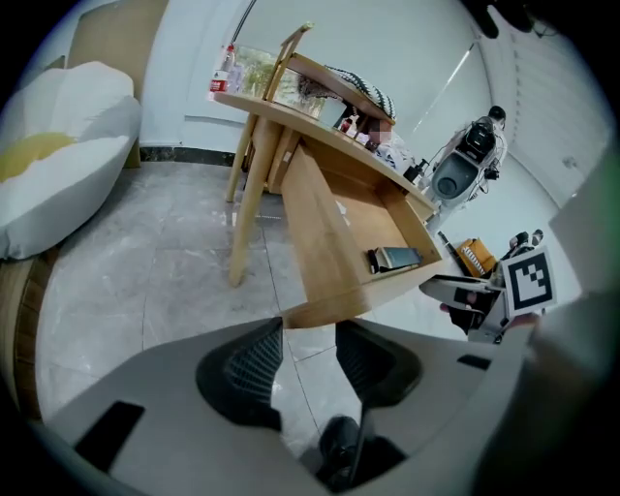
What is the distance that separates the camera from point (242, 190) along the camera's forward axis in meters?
0.737

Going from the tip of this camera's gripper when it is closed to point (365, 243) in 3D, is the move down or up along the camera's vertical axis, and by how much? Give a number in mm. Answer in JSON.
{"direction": "up", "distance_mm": 62}

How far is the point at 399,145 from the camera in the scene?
1.193 m

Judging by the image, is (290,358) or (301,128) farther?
(290,358)

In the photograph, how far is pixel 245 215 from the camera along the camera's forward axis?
0.962 ft

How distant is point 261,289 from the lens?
0.461m

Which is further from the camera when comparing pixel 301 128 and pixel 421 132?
pixel 421 132

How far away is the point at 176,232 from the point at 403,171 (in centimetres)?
187.9

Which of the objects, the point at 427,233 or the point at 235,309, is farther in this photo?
the point at 235,309

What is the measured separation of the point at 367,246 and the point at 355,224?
50 millimetres

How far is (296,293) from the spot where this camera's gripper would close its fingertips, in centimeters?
41.3

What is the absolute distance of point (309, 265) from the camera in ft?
0.536

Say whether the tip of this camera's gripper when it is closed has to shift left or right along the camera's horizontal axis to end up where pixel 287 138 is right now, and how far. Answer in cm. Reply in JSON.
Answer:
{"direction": "left", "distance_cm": 4.1}

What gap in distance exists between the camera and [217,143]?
0.690 m

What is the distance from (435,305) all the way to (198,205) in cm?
163.3

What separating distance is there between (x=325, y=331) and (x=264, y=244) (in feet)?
1.311

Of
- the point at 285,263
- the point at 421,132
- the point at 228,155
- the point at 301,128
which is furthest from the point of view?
the point at 421,132

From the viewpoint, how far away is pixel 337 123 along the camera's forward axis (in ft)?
3.028

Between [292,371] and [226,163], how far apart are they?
1.131m

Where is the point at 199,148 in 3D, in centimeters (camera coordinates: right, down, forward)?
(-66.9, -60.5, 66.2)

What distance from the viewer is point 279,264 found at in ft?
1.800

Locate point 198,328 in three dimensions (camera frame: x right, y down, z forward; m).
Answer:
(-0.300, 0.219, 0.309)

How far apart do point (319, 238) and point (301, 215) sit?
51 mm

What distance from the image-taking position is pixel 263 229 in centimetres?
62.3

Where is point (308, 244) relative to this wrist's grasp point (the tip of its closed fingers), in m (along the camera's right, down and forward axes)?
(-0.009, -0.057, 0.057)

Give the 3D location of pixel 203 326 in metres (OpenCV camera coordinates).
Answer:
(-0.286, 0.215, 0.320)

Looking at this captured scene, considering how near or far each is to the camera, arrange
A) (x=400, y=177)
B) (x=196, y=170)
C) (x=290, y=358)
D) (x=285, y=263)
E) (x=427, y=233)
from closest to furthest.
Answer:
(x=400, y=177), (x=427, y=233), (x=290, y=358), (x=285, y=263), (x=196, y=170)
